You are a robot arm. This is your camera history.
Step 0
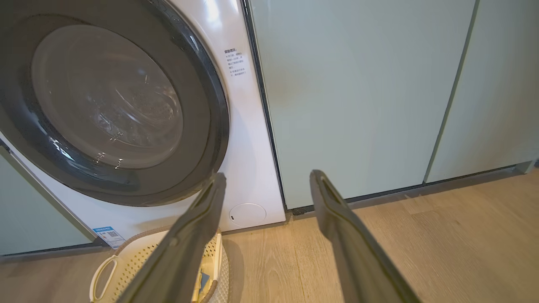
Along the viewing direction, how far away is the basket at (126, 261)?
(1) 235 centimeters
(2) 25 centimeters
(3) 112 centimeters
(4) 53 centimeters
(4)
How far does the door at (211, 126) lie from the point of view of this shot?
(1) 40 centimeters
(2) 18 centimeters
(1)
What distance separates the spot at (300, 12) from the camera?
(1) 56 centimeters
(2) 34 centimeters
(2)
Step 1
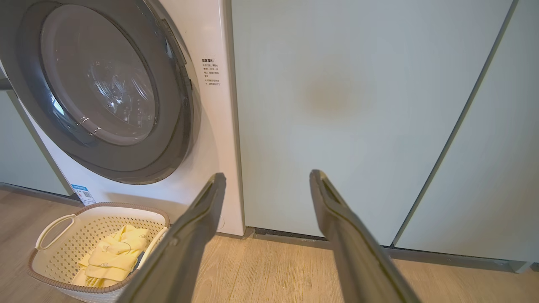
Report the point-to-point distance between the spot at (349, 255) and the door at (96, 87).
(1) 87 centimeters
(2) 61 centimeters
(2)
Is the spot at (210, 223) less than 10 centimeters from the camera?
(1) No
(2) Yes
(2)
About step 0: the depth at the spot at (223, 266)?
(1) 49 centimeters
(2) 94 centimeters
(1)
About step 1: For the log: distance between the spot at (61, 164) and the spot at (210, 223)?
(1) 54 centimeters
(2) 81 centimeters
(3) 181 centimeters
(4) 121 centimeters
(2)
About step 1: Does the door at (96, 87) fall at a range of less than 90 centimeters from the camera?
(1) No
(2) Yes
(2)
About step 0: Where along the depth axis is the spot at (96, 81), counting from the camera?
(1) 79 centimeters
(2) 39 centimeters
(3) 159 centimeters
(2)
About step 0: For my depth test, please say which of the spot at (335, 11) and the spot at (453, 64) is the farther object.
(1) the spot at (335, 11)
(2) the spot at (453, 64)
(2)
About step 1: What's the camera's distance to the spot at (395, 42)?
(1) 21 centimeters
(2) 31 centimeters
(2)
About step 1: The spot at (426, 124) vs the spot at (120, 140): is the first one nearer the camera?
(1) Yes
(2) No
(1)
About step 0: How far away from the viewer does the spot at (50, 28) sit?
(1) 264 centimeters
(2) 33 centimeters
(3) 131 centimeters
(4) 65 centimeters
(2)
